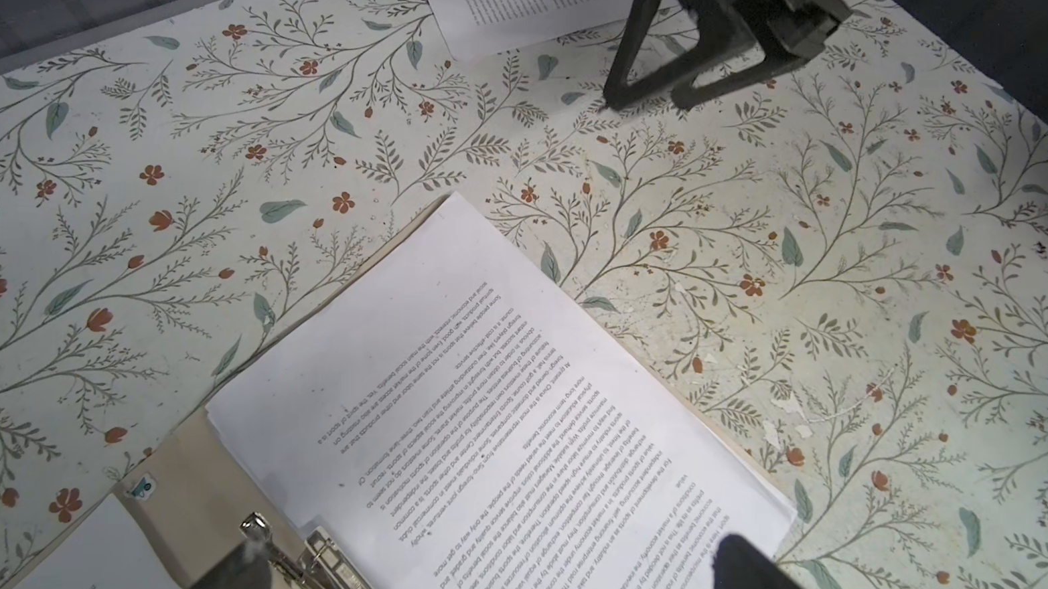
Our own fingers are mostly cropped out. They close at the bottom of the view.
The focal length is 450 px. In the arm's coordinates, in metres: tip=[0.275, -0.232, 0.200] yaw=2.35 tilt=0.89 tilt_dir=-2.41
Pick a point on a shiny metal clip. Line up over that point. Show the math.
Shiny metal clip: pixel (335, 587)
Going straight down, the gripper lands at: (467, 539)
Offset right in the image ≈ -0.071 m
Offset up in the image ≈ -0.020 m
Image right, in the arm's axes = (cos(yaw), sin(yaw)) = (cos(2.35), sin(2.35)) = (-0.703, 0.711)
Image up, in the arm's axes = (-sin(yaw), cos(yaw)) = (-0.711, -0.703)
Move = offset right · image right + offset up · image up = -0.071 · (-0.703, 0.711) + (-0.020) · (-0.711, -0.703) = (0.064, -0.036) m
Target = tip + move = (0.275, -0.232) + (0.064, -0.036) = (0.339, -0.268) m
Length of the move = √(0.064² + (-0.036)²) = 0.073 m
Lined up already (within 0.02 m)? 0.073 ≥ 0.02, so no
